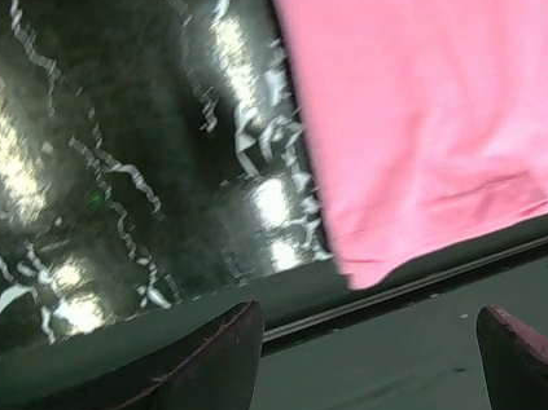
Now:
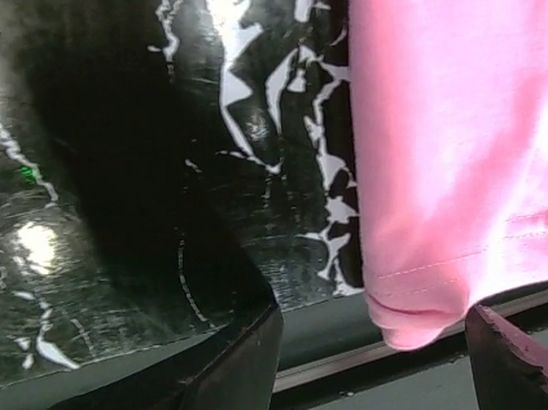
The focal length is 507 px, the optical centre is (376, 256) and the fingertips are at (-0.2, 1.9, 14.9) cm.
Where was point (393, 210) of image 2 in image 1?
[337, 200]
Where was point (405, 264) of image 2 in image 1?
[350, 231]
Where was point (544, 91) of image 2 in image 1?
[420, 124]
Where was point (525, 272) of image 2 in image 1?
[434, 235]
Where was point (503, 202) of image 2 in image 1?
[407, 191]
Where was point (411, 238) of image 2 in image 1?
[351, 216]
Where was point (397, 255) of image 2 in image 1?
[343, 226]
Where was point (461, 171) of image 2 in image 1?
[376, 175]
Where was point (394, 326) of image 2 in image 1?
[350, 271]
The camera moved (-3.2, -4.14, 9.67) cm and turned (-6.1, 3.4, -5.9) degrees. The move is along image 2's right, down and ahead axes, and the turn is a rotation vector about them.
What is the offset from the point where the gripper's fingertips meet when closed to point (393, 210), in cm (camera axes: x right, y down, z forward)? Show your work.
Same point in image 1: (337, 200)
Lens distortion: small
Corrected for the turn = (337, 200) rotated by (6.1, -3.4, 5.9) degrees = (315, 139)
Disparity in x = 315 - 393 = -78 px
Pixels from centre = 315 - 376 = -61 px
Depth = (focal length * move right - pixels from centre * move ahead) / disparity = (507 * (-3.2) - (-61) * 9.67) / (-78) = (-1622.4 - (-589.87)) / (-78) = -1032.53 / (-78) = 13.2 cm
Right of the camera = (x - centre x) * depth / focal length = (393 - 376) * 13.2 / 507 = 0.4 cm
Down from the camera = (y - centre y) * depth / focal length = (210 - 256) * 13.2 / 507 = -1.2 cm
Offset = (right, down, depth) - fingertips = (0.4, -1.2, 13.2) - (-0.2, 1.9, 14.9) = (0.6, -3.1, -1.7) cm
Would the fingertips close on that exact spot? no
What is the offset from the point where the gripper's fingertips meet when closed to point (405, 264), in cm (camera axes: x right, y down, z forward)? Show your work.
Same point in image 1: (350, 231)
Lens distortion: small
Corrected for the turn = (350, 231) rotated by (6.1, -3.4, 5.9) degrees = (325, 172)
Disparity in y = 172 - 264 = -92 px
Pixels from centre = 172 - 256 = -84 px
Depth = (focal length * move down - pixels from centre * move ahead) / disparity = (507 * (-4.14) - (-84) * 9.67) / (-92) = (-2098.98 - (-812.28)) / (-92) = -1286.7 / (-92) = 14.0 cm
Right of the camera = (x - centre x) * depth / focal length = (405 - 376) * 14.0 / 507 = 0.8 cm
Down from the camera = (y - centre y) * depth / focal length = (264 - 256) * 14.0 / 507 = 0.2 cm
Offset = (right, down, depth) - fingertips = (0.8, 0.2, 14.0) - (-0.2, 1.9, 14.9) = (1.0, -1.7, -0.9) cm
Would the fingertips close on that exact spot? no
